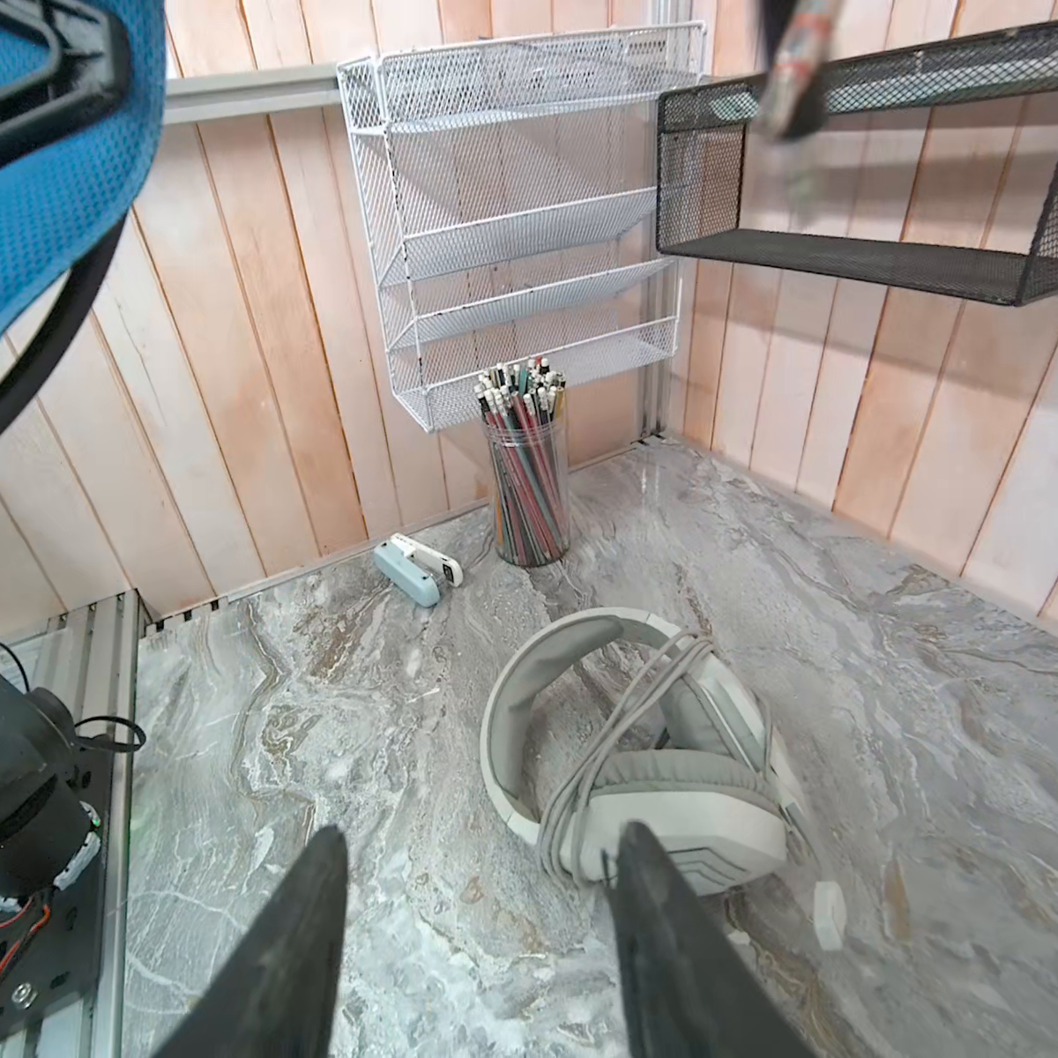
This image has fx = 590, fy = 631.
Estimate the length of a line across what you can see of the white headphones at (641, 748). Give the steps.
True size ~ 19.3 cm
Edges: (480, 731), (787, 765)
Size in pixels = sqrt((787 - 480)**2 + (765 - 731)**2) = 309 px
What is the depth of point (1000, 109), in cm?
45.5
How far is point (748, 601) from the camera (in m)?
0.548
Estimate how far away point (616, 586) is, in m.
0.590
